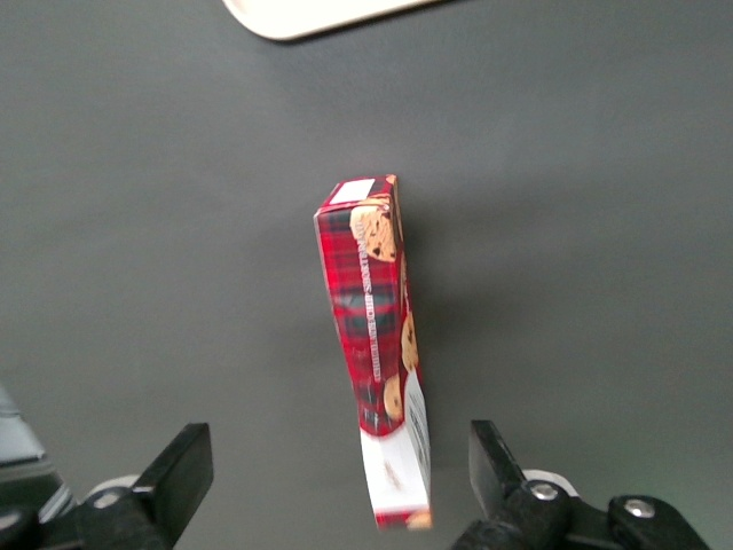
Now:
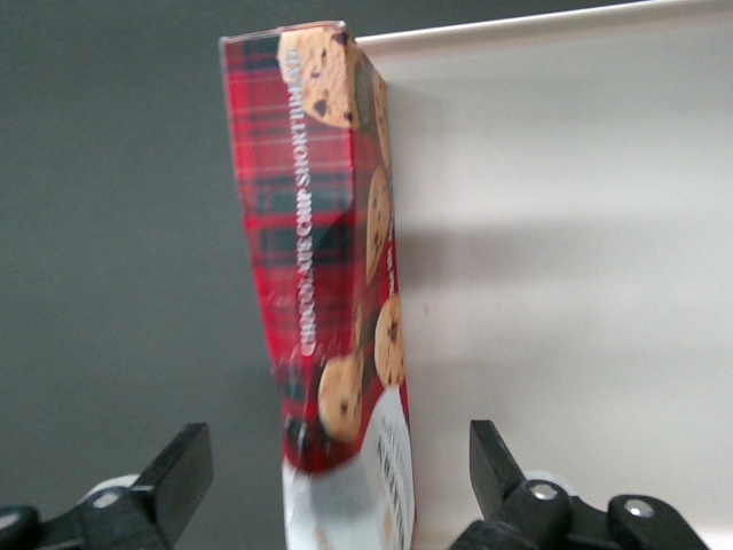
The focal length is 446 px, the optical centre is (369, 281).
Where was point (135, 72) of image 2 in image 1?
out of view
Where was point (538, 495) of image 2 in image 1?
on the gripper
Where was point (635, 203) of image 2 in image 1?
out of view
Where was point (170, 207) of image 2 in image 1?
out of view
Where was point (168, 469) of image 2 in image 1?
on the gripper
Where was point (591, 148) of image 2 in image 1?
out of view
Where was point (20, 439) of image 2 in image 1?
out of view
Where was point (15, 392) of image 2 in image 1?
out of view
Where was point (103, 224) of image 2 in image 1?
out of view
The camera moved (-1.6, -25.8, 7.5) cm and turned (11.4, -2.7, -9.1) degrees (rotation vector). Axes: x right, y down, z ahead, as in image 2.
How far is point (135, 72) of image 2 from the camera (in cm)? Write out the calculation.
Match in image 1: out of view, so can't triangulate
Depth by eye ≈ 21.6 cm
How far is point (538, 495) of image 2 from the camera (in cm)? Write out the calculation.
Match in image 1: it moves with the camera, so can't triangulate
Depth by eye ≈ 10.1 cm
